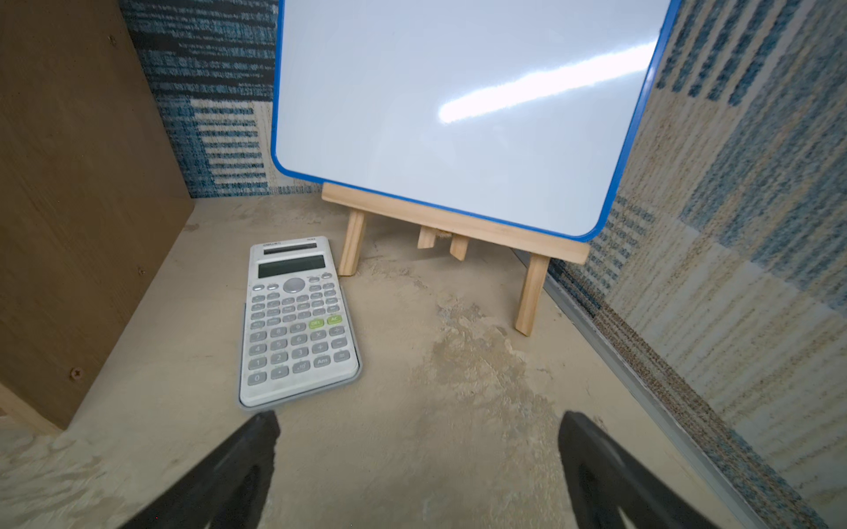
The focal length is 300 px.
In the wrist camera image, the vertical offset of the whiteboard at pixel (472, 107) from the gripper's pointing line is 9 centimeters up.
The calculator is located 16 centimeters from the end effector's fingertips.
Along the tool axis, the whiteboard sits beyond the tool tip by 20 centimeters.
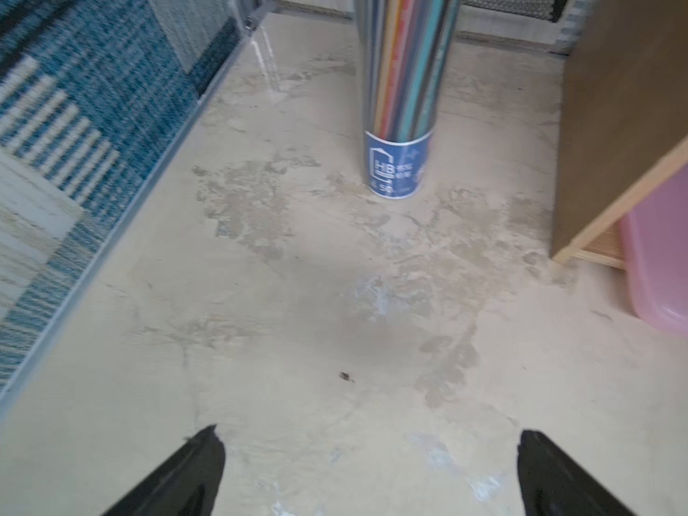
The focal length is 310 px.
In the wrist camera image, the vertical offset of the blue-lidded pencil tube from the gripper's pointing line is 12 centimeters up.
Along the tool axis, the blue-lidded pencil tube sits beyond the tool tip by 15 centimeters.
